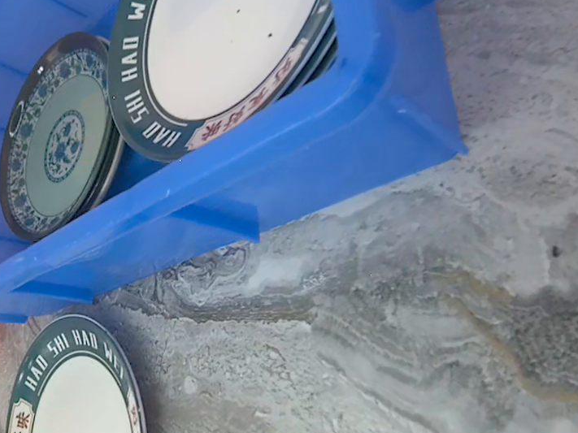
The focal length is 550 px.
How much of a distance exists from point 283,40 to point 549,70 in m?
0.108

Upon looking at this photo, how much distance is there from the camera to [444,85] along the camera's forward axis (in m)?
0.253

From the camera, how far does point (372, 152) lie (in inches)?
9.00

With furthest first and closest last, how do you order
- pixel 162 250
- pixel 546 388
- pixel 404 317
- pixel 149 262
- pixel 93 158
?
1. pixel 93 158
2. pixel 149 262
3. pixel 162 250
4. pixel 404 317
5. pixel 546 388

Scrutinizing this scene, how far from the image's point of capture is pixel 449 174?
0.835ft

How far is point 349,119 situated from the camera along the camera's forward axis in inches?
6.99

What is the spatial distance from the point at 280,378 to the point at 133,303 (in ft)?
0.419

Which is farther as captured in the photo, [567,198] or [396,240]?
[396,240]

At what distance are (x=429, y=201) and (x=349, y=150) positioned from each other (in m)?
0.052

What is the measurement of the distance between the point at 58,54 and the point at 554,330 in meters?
0.367

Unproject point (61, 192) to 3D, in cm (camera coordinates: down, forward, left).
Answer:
(-1.8, 39.0, 17.0)

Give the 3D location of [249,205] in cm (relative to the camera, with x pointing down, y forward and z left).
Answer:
(-0.4, 25.9, 2.0)

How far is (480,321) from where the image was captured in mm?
234

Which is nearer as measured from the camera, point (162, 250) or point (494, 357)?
point (494, 357)

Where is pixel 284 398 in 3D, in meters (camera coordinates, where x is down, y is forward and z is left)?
(0.084, 0.273, 0.004)

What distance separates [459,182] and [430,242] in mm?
24

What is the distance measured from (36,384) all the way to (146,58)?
24.7 centimetres

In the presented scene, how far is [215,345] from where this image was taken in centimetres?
30.6

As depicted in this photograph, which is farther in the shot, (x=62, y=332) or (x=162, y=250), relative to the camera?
(x=62, y=332)

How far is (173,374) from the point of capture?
0.320 m

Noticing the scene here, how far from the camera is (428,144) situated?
22.9 cm

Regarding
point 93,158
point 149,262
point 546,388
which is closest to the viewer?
point 546,388

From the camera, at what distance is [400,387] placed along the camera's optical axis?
0.801 ft
